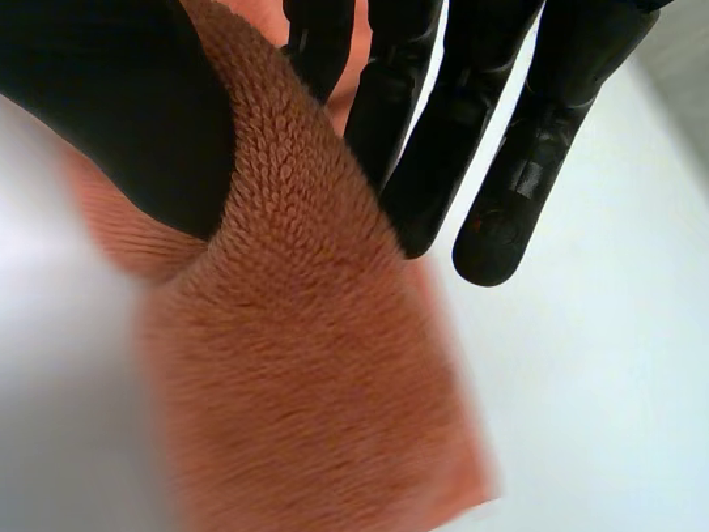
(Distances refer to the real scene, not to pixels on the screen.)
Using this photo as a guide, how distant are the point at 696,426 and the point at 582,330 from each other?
118 mm

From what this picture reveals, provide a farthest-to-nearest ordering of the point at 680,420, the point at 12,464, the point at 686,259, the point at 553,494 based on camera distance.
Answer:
the point at 686,259
the point at 680,420
the point at 553,494
the point at 12,464

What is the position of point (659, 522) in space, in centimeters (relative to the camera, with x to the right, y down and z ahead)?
(17.8, 15.0, 30.5)

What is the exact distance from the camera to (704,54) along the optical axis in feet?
1.946

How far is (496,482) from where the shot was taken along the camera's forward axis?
0.840 feet

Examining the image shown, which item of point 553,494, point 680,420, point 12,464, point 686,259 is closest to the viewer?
point 12,464

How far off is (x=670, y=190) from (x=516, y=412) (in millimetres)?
377

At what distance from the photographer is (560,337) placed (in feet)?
1.079

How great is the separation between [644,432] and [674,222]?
0.256 meters

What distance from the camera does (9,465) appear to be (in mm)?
160

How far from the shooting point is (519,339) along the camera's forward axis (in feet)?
1.008

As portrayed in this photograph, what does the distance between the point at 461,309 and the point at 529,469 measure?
0.090 meters

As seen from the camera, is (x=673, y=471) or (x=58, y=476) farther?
(x=673, y=471)

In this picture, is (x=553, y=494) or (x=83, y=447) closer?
(x=83, y=447)

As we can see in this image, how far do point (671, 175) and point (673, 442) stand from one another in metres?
0.315

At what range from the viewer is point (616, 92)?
563 mm

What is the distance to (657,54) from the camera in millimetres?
627

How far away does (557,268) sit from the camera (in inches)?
14.20

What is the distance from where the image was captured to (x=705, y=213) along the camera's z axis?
1.835ft

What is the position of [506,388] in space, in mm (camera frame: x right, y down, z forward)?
(83, 67, 284)

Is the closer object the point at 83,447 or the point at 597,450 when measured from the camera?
the point at 83,447

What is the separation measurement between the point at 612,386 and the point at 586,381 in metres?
0.026

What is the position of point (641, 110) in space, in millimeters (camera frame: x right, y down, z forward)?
(315, -171, 579)
